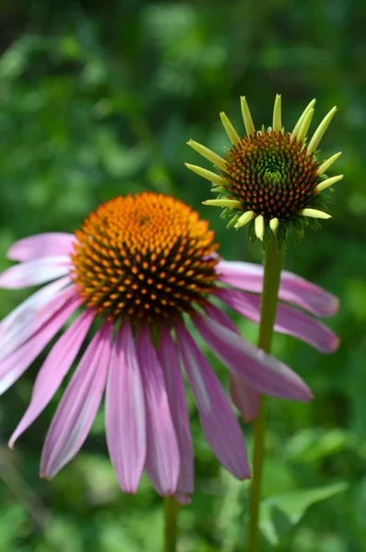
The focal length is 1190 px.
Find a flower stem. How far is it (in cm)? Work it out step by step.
Location: (266, 346)
Edge pixels: (250, 550), (275, 235)
Span in pixels = sqrt((275 - 250)**2 + (550 - 235)**2) = 316 px
Physical span ~ 7.0 cm
Distance = focal length * physical span / span in pixels = 1190 * 7.0 / 316 = 26.4 cm
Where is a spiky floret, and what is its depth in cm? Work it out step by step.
Location: (270, 176)
Edge pixels: (189, 168), (342, 176)
Span in pixels = sqrt((342 - 189)**2 + (176 - 168)**2) = 153 px
Physical span ~ 3.2 cm
Distance = focal length * physical span / span in pixels = 1190 * 3.2 / 153 = 24.9 cm
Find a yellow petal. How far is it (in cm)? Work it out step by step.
Location: (321, 131)
Edge pixels: (308, 153), (335, 107)
Span in pixels = sqrt((335 - 308)**2 + (153 - 107)**2) = 53 px
Physical span ~ 1.1 cm
Distance = focal length * physical span / span in pixels = 1190 * 1.1 / 53 = 24.7 cm
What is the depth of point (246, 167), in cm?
25.3
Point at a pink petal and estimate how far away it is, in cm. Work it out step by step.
Location: (178, 413)
Edge pixels: (163, 327), (187, 501)
Span in pixels = sqrt((187 - 163)**2 + (501 - 327)**2) = 176 px
Physical span ~ 4.2 cm
Distance = focal length * physical span / span in pixels = 1190 * 4.2 / 176 = 28.4 cm
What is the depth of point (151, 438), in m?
0.276
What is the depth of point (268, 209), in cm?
24.7
